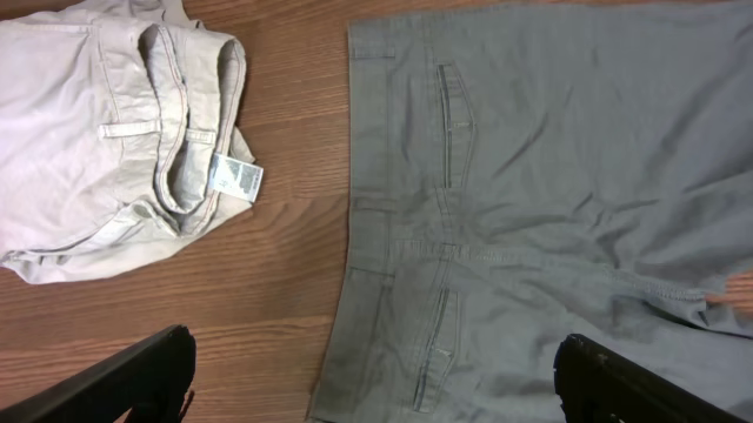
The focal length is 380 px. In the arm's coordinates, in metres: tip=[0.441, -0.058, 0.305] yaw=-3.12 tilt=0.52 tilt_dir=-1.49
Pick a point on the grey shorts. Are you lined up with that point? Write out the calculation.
Grey shorts: pixel (553, 118)
Spot straight below the gripper: (387, 264)
Gap right in the image ~ 0.176 m
Gap up in the image ~ 0.155 m
Image right, in the arm's axes = (cos(yaw), sin(yaw)) = (cos(-3.12), sin(-3.12)) = (-1.000, -0.022)
Image up, in the arm's axes = (-sin(yaw), cos(yaw)) = (0.022, -1.000)
Move = gap right * image right + gap up * image up = 0.176 * (-1.000, -0.022) + 0.155 * (0.022, -1.000) = (-0.173, -0.159) m
Goal = tip + move = (0.441, -0.058) + (-0.173, -0.159) = (0.268, -0.217) m
Length of the move = sqrt((-0.173)**2 + (-0.159)**2) = 0.235 m
Lined up (within 0.02 m)? 0.235 >= 0.02, so no
